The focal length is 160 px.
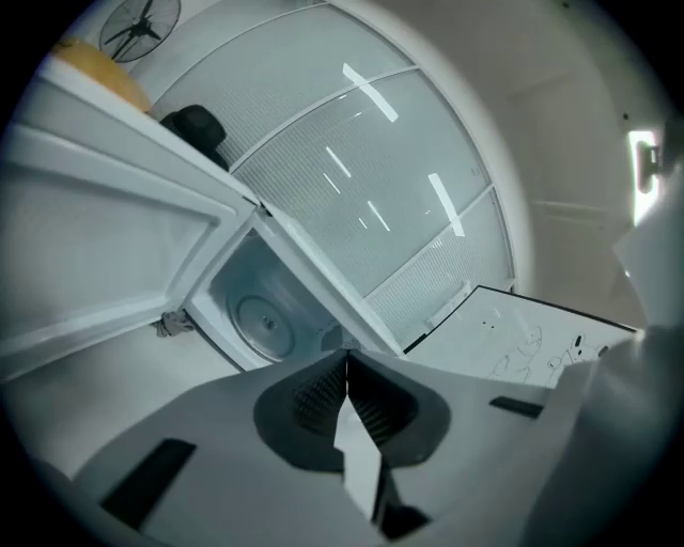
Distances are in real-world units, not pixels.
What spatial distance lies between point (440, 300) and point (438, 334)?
279 millimetres

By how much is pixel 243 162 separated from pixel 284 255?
86.8 centimetres

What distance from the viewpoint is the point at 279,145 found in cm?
69.5

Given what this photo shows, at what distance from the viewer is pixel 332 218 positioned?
0.85 metres

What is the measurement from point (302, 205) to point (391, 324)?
3.183ft

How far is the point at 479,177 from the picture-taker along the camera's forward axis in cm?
91.2

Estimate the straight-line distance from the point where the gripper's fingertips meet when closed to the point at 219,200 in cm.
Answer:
18.2

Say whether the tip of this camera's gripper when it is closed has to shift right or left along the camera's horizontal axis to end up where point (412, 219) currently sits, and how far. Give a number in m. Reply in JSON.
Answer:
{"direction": "right", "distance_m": 0.414}

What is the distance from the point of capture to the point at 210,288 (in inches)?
10.43

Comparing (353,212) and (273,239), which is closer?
(273,239)

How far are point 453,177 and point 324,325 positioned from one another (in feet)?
4.00

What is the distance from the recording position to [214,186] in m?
0.11

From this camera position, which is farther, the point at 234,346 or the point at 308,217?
the point at 308,217

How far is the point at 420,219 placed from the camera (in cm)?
92.9

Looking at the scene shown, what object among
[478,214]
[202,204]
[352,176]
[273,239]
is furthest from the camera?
[478,214]

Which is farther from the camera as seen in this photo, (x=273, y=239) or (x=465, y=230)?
(x=465, y=230)

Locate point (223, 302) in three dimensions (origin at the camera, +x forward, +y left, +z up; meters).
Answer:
(0.283, 0.244, -0.063)

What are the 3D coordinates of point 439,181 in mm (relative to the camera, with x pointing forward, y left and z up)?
(877, -628, 595)

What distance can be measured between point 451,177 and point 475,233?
46.9 cm

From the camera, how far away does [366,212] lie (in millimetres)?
866

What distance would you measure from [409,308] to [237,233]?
3.741 ft

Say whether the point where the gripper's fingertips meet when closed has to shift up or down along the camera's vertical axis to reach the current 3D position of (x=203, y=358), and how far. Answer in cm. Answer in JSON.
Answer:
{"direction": "down", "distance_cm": 9.6}

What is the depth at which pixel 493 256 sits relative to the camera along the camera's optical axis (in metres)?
1.13

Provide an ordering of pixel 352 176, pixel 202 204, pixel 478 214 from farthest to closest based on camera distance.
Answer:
pixel 478 214, pixel 352 176, pixel 202 204

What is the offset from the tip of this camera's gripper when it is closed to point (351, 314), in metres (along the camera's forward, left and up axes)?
(0.125, -0.004, -0.010)

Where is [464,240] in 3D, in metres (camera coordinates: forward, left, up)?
(1.030, -0.904, 0.234)

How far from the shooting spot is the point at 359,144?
754 mm
